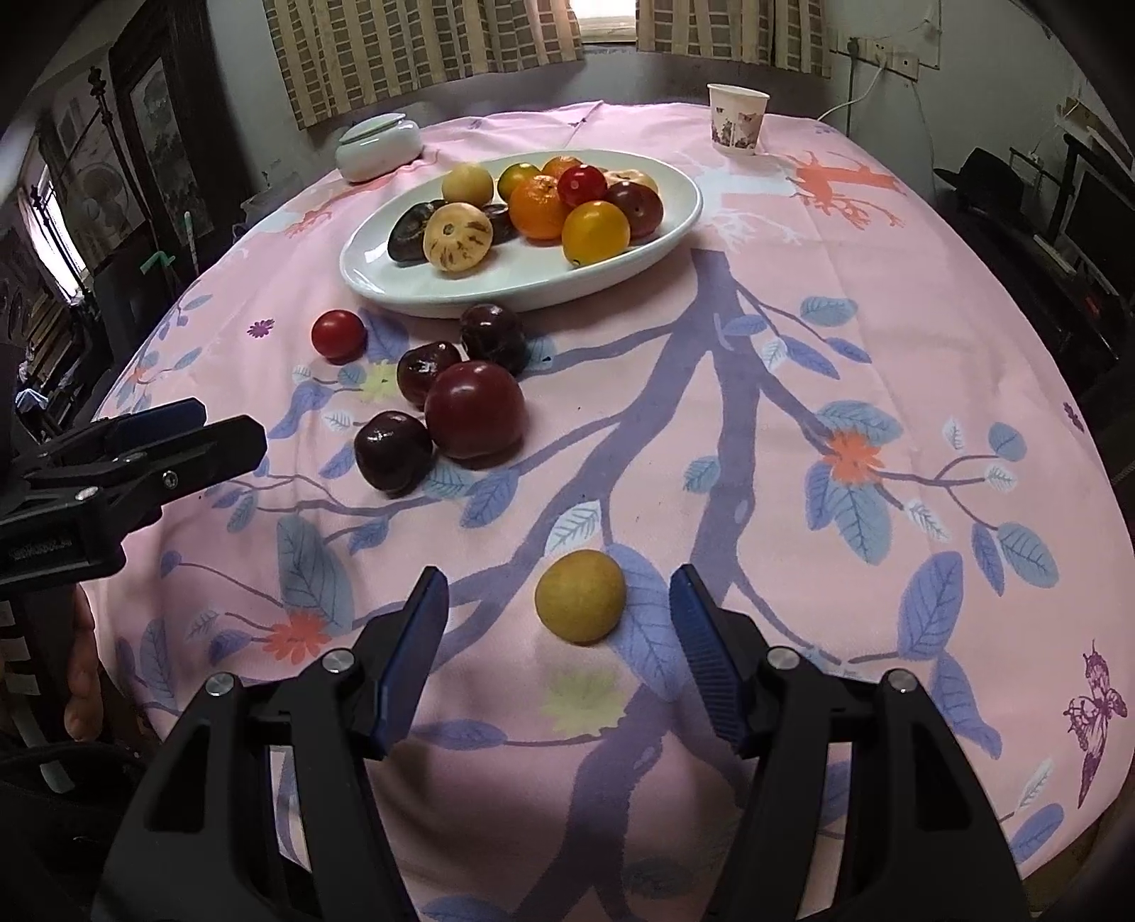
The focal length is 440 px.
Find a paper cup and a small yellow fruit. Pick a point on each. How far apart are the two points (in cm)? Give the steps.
Paper cup: pixel (736, 118), depth ~ 34.1 cm
Small yellow fruit: pixel (580, 596), depth ~ 12.0 cm
Offset across the image ~ 46.2 cm
Depth offset = 34.1 - 12.0 = 22.1 cm
Total distance = sqrt(offset across the image**2 + depth offset**2) = sqrt(46.2**2 + 22.1**2) = 51.2 cm
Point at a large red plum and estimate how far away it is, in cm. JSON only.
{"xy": [476, 410], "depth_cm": 15.8}
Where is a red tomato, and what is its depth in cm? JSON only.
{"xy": [339, 335], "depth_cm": 22.0}
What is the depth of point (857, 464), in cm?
14.9
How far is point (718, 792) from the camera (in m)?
0.082
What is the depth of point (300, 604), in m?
0.146
